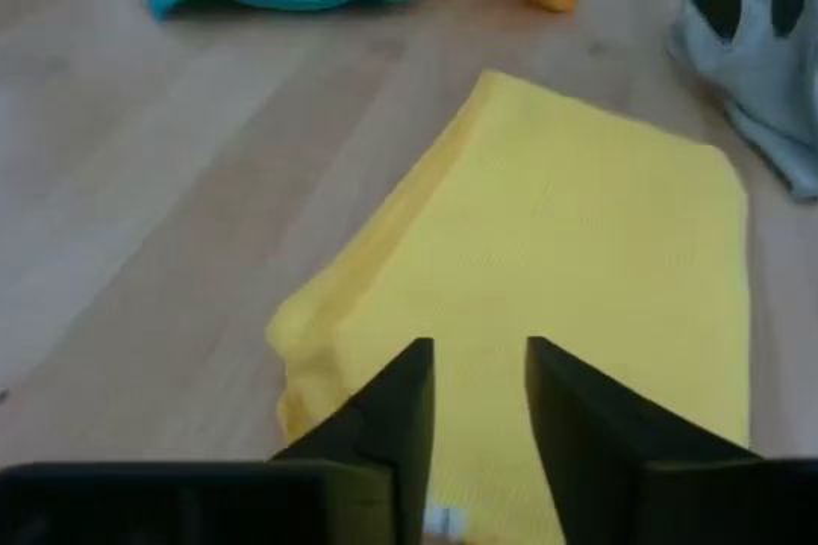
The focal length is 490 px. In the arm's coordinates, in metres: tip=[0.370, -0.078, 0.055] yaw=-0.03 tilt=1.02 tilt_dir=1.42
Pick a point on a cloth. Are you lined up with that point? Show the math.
Cloth: at (556, 232)
Where the gripper would land, going straight down: (432, 452)
Error right in the picture ≈ 0.056 m
Error up in the picture ≈ 0.101 m
Picture right, in the arm's axes = (cos(yaw), sin(yaw)) = (cos(-0.03), sin(-0.03)) = (1.000, -0.030)
Picture up, in the arm's axes = (-sin(yaw), cos(yaw)) = (0.030, 1.000)
Move = error right × picture right + error up × picture up = 0.056 × (1.000, -0.030) + 0.101 × (0.030, 1.000) = (0.059, 0.099) m
Goal = tip + move = (0.370, -0.078) + (0.059, 0.099) = (0.429, 0.021) m
Length of the move = √(0.059² + 0.099²) = 0.115 m
Lined up (within 0.02 m)? 0.115 ≥ 0.02, so no
